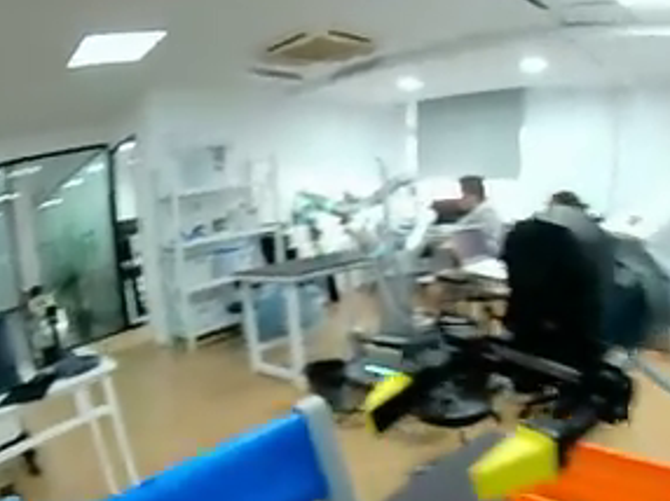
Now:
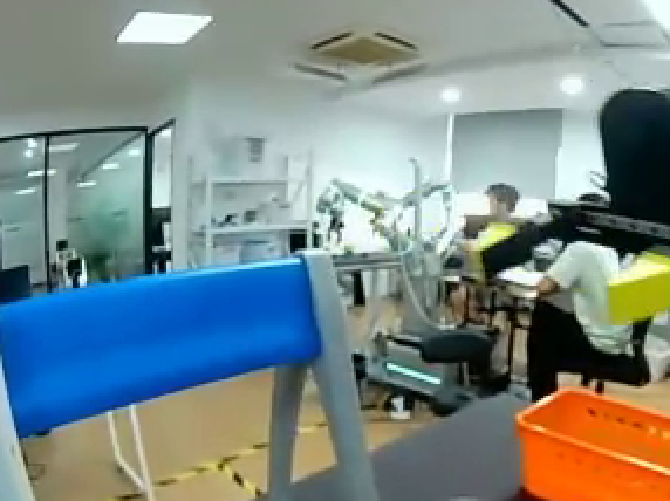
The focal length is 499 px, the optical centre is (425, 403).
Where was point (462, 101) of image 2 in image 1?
[422, 88]
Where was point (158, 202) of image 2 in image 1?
[123, 215]
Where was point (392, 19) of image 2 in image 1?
[347, 17]
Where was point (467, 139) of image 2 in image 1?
[430, 123]
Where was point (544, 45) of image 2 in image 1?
[503, 29]
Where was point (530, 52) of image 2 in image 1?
[489, 37]
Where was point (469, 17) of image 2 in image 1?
[423, 8]
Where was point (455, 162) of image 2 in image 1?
[419, 148]
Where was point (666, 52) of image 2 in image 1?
[627, 28]
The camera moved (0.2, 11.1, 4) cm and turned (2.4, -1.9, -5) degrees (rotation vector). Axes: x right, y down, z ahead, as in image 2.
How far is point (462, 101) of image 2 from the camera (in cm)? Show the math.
In image 1: (422, 88)
Lens distortion: too large to triangulate
Estimated depth ≈ 511.2 cm
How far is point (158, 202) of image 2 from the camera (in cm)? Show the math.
In image 1: (123, 215)
Lens distortion: too large to triangulate
Estimated depth ≈ 491.1 cm
